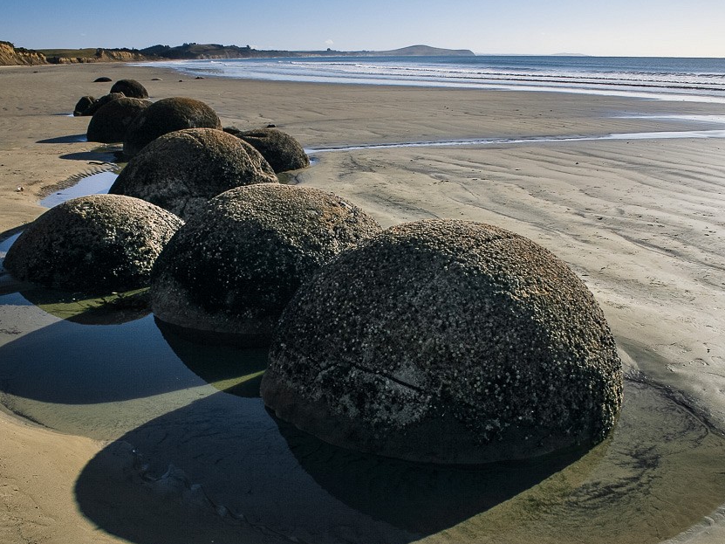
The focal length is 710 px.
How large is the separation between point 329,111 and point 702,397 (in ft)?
64.6

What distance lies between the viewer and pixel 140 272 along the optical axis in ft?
20.5

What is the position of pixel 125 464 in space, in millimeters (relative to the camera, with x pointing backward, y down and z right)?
(-3535, 972, -1196)

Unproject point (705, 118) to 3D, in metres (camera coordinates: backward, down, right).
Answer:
(-21.55, -4.60, 10.28)

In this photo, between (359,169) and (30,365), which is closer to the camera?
(30,365)

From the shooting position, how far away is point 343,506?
326 cm

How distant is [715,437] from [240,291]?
3.17 metres

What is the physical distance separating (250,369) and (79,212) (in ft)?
8.70

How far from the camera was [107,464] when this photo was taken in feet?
11.6

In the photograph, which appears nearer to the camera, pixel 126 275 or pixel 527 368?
pixel 527 368

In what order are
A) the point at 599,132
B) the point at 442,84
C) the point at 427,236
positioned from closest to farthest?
the point at 427,236 → the point at 599,132 → the point at 442,84

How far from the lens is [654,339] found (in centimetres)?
511

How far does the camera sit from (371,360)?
3.61 m

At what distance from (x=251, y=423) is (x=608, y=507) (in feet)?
6.25

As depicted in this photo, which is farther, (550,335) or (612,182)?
(612,182)

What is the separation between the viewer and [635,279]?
6225 mm

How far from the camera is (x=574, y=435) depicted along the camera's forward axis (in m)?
3.64

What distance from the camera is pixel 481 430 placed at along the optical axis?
3.47 m

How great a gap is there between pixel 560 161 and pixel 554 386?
31.6 feet

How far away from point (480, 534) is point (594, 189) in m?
7.64

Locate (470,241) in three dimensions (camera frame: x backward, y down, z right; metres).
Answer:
(-3.87, -0.17, 0.59)

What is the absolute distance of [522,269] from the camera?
3.79 meters

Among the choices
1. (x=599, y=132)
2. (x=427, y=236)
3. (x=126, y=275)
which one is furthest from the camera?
(x=599, y=132)
